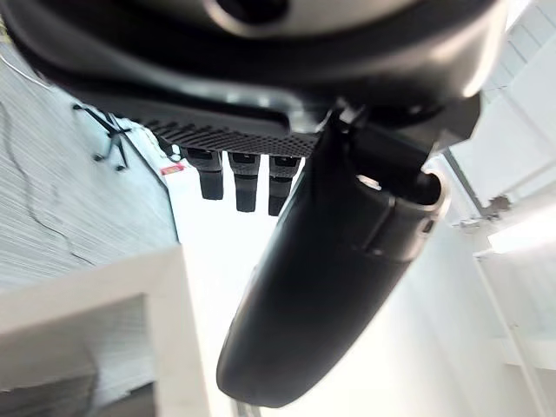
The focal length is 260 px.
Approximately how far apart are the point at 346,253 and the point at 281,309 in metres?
0.026

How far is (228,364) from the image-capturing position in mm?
92

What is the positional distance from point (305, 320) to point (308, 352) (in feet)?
0.044

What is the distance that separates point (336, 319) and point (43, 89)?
2170 millimetres

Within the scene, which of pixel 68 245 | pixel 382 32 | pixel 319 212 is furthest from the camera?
pixel 68 245

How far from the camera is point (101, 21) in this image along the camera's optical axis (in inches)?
1.62

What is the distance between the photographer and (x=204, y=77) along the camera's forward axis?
0.154 ft

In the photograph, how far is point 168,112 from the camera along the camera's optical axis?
0.055 meters

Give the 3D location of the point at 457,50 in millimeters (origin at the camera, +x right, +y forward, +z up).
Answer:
(27, 43, 27)

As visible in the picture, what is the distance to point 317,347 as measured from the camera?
7.9cm

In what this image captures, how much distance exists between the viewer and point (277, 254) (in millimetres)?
71

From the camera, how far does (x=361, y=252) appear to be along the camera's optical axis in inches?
2.49

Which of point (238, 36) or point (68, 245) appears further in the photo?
point (68, 245)

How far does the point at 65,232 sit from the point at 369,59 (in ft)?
5.641

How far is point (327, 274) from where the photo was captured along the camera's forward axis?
2.64 inches

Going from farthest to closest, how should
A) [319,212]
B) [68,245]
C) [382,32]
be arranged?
[68,245] → [319,212] → [382,32]

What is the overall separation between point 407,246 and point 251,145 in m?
0.049

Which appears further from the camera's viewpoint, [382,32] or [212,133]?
[212,133]

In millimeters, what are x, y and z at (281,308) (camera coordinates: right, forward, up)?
(-2, 75, -26)

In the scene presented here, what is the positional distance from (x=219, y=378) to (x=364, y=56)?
0.355ft

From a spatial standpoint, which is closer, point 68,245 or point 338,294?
point 338,294

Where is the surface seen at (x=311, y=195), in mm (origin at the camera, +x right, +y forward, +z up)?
(5, 63, 6)

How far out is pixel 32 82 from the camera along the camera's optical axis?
143.0 cm
